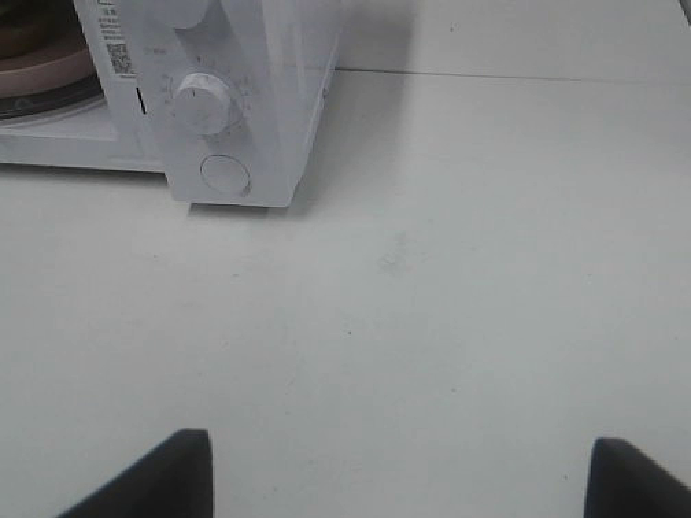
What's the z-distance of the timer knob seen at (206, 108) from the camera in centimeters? 45 cm
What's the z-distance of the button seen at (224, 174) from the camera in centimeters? 51 cm
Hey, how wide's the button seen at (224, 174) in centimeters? 4 cm
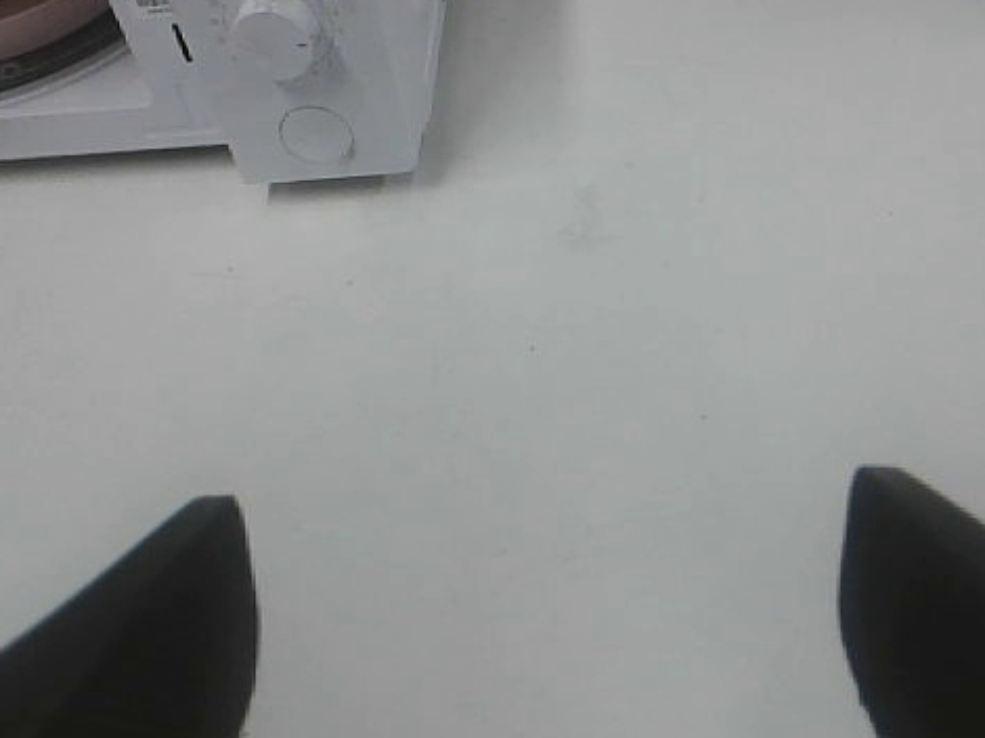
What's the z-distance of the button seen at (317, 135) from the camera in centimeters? 52 cm
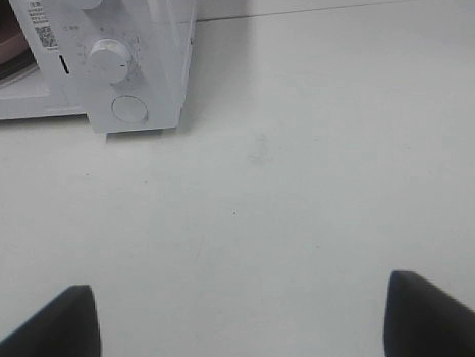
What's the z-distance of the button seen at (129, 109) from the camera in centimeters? 52 cm
